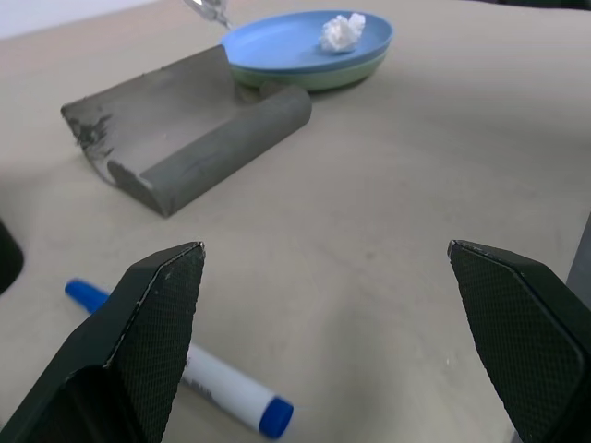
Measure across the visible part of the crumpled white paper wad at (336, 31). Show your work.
Physical size ≈ 4.1 cm
Edges: (322, 28), (360, 36)
Size in pixels = √((360 - 322)² + (36 - 28)²) = 39 px
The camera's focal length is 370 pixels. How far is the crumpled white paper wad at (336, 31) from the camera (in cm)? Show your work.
Depth = focal length · physical size / size in pixels = 370 · 4.1 / 39 = 38.9 cm
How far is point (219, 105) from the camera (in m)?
0.321
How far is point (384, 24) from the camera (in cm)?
38.4
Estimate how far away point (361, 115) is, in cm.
30.8
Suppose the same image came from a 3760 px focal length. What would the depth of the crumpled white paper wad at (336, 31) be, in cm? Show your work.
Depth = focal length · physical size / size in pixels = 3760 · 4.1 / 39 = 395.3 cm
